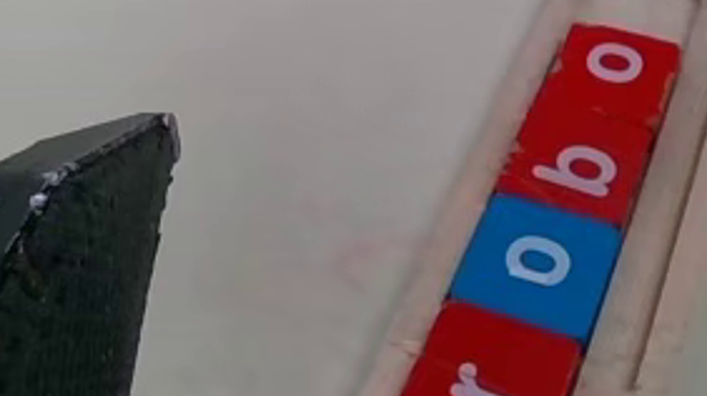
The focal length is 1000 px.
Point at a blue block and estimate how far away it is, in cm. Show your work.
Location: (540, 261)
Edges: (472, 241), (604, 287)
Apparent size = sqrt((604 - 472)**2 + (287 - 241)**2) = 140 px
True size ~ 3.0 cm
Depth = focal length * true size / apparent size = 1000 * 3.0 / 140 = 21.4 cm
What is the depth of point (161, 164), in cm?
10.0
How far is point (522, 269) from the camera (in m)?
0.216
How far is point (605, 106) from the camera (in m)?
0.249
